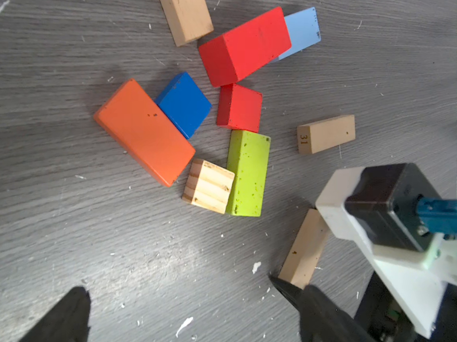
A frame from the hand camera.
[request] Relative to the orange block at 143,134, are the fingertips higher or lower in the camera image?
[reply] lower
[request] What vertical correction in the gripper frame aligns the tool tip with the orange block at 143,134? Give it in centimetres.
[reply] 2.5 up
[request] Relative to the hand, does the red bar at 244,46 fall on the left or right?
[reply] right
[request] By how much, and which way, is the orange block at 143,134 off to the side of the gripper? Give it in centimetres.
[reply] 2.6 left
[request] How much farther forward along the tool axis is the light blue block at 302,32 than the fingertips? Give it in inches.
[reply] 7.2
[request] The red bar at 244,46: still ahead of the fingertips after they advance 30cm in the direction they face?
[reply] no
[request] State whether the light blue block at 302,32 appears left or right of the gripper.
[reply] right
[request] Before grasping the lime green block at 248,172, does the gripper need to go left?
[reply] no
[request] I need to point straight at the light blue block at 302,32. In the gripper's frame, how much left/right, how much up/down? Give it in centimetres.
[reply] 9.8 right, then 7.0 up
